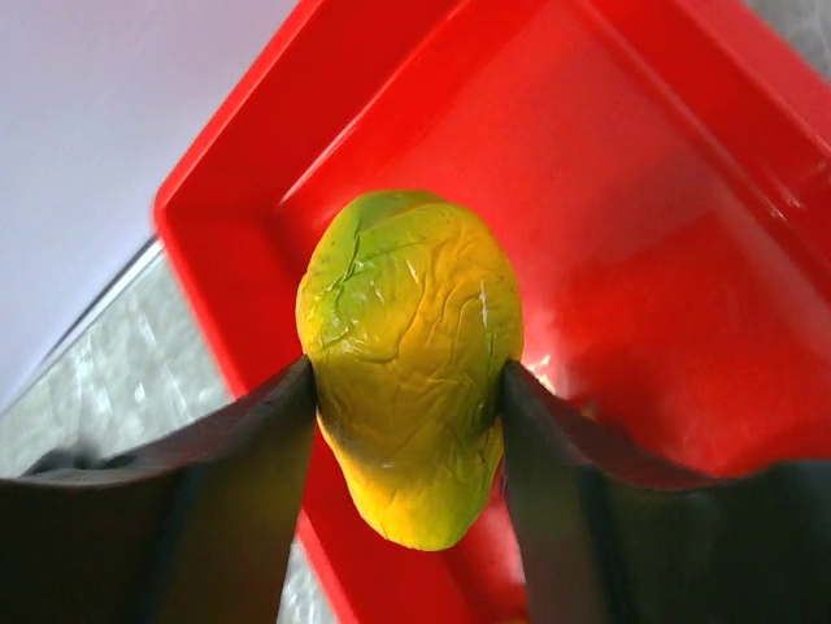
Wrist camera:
1. Seen from the wrist camera, is moving the red bin seen at (675, 195) toward the yellow-green mango a move to the right or to the left?
Left.
2. Toward the red bin seen at (675, 195): does the yellow-green mango go closer to the camera or farther from the camera?
Farther.
3. which way does the red bin seen at (675, 195) move in the image to get to the yellow-green mango, up or down?
Down.
4. For grasp planning: is the width of the yellow-green mango less than 90 mm?
Yep.
